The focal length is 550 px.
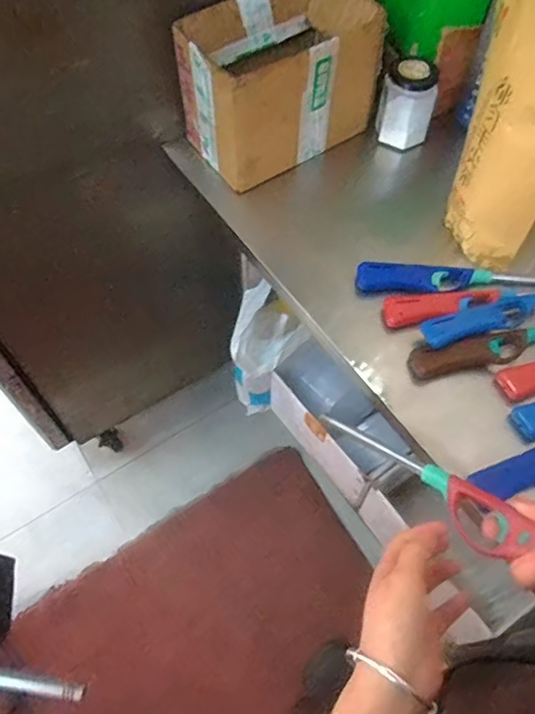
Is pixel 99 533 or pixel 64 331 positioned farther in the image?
pixel 99 533

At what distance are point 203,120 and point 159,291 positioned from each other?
47.9 cm

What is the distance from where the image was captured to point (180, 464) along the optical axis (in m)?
1.38

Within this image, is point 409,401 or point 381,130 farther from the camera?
point 381,130

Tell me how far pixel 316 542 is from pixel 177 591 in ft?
1.04

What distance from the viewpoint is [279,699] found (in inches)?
44.04

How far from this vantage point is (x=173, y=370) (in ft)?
3.91

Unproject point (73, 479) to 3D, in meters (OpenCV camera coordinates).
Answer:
(-0.443, 0.281, 1.272)

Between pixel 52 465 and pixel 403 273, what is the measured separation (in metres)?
0.97

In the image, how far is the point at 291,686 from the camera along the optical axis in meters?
1.13

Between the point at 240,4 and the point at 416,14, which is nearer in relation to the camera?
the point at 240,4

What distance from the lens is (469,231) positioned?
63.7cm

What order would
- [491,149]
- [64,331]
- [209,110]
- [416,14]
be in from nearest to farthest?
[491,149] → [209,110] → [416,14] → [64,331]

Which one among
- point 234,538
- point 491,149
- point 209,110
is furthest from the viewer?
point 234,538

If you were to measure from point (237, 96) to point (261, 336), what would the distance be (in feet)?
1.45

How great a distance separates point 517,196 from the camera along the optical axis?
55.9 cm

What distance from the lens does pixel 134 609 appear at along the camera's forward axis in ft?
3.76

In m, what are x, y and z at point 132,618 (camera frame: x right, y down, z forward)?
(-0.277, 0.535, 1.141)

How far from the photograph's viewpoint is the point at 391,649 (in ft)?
1.10

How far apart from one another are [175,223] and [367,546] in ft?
2.68

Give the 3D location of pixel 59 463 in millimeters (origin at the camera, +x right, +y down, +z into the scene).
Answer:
(-476, 244, 1277)

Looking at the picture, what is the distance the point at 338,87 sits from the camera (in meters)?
0.72

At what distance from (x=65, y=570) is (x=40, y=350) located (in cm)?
51.0
